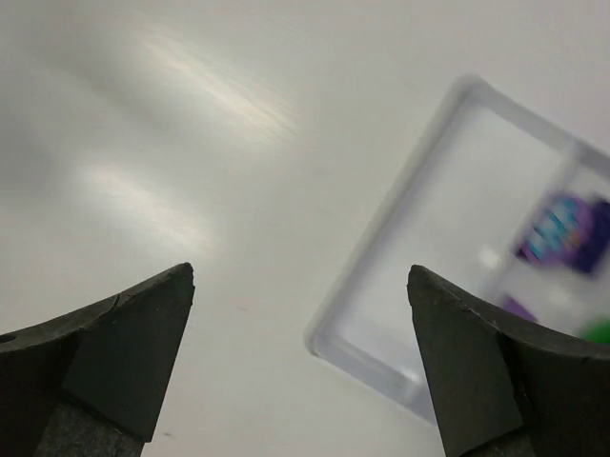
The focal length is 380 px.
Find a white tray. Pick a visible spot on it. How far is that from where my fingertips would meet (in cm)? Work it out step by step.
Where the fingertips would meet: pixel (299, 273), depth ≈ 14.9 cm
White tray: pixel (456, 216), depth ≈ 33.8 cm
Ahead = object depth − fingertip depth = 33.8 − 14.9 = 18.9 cm
Right of the fingertips ≈ 13.5 cm
Down from the fingertips ≈ -2.7 cm
Distance = √(ahead² + right² + down²) = √(18.9² + 13.5² + (-2.7)²) = 23.4 cm
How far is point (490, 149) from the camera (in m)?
0.332
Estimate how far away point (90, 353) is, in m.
0.082
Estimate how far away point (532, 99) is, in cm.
32.6
